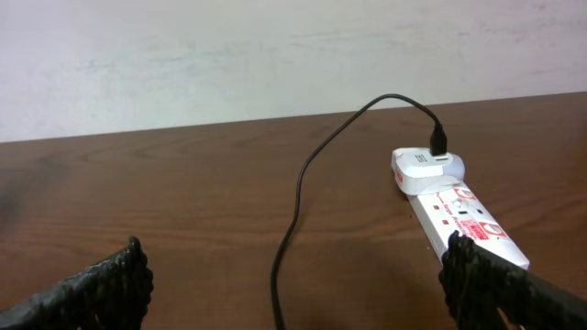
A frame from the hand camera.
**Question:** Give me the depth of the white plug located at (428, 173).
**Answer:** 12.5 in

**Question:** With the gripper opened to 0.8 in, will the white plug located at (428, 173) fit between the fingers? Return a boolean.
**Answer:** false

